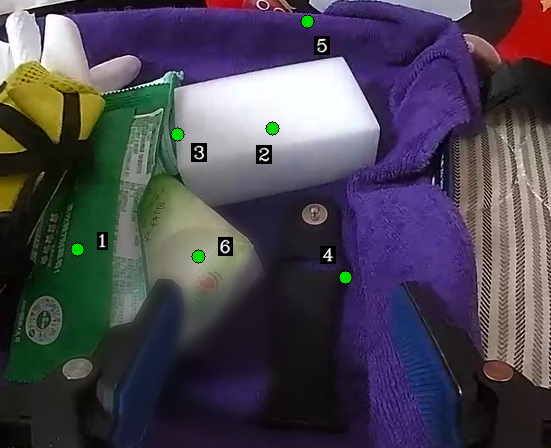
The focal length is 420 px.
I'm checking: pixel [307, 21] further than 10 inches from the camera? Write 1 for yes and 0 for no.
0

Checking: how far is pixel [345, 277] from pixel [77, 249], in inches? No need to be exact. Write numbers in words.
four inches

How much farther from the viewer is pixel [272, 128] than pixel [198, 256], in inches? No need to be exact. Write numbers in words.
one inch

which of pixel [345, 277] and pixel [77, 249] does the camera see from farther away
pixel [345, 277]

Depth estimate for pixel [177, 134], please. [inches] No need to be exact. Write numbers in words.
six inches

